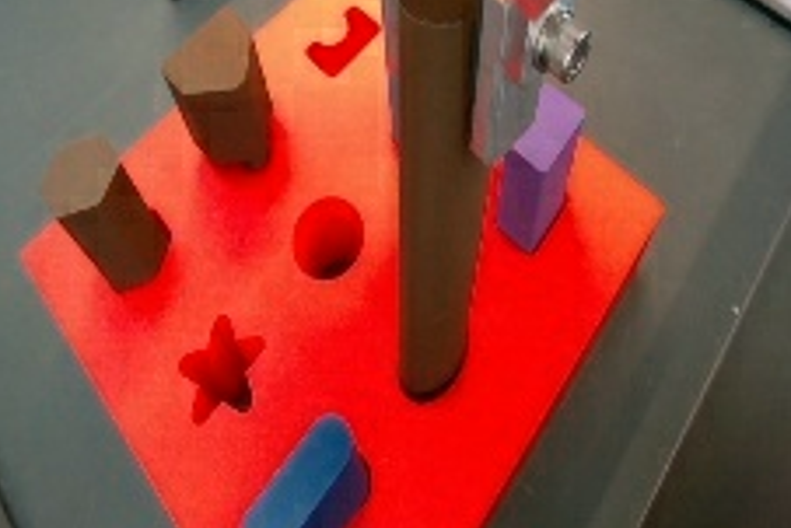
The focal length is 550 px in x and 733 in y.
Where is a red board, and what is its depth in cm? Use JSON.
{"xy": [442, 466], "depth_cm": 22.4}
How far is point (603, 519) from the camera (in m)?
0.259
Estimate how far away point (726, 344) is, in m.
0.294
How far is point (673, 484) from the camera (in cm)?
25.6
